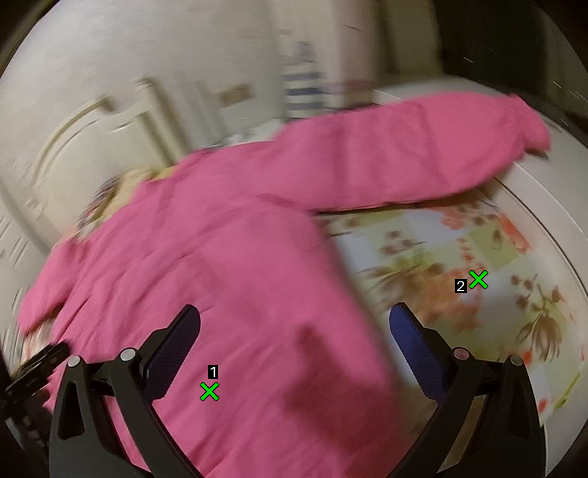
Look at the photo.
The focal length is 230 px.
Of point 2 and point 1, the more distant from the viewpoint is point 2.
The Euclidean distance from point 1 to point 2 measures 0.258 metres.
